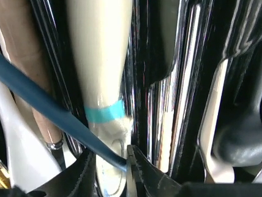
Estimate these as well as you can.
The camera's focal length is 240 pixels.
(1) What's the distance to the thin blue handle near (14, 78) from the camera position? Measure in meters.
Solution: Approximately 0.078 meters
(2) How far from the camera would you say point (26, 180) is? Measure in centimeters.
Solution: Approximately 12.3 centimeters
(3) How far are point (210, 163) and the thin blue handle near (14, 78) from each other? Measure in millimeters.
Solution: Approximately 163 millimeters
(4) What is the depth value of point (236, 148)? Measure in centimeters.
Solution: Approximately 17.2 centimeters
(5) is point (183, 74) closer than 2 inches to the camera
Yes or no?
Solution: No
